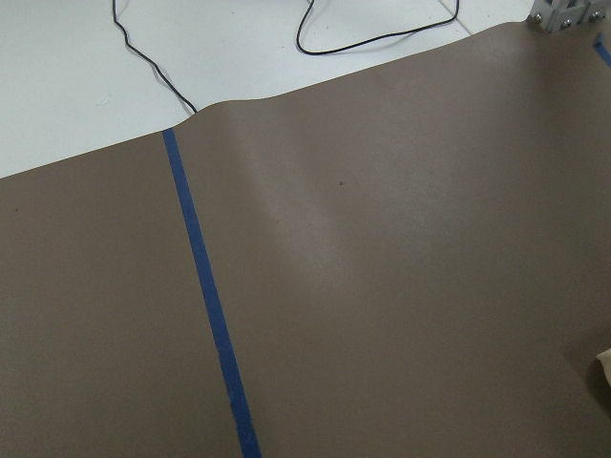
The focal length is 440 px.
The point at (353, 114) — depth?
[A] 39.0cm
[B] 25.0cm
[C] 16.1cm
[A] 39.0cm
Verify: the point at (452, 298) has smaller depth from the camera than the point at (516, 83).
[A] No
[B] Yes
[B] Yes
Need depth of the point at (491, 231) from the camera.
[A] 51.6cm
[B] 19.9cm
[C] 32.1cm
[D] 12.4cm
[C] 32.1cm
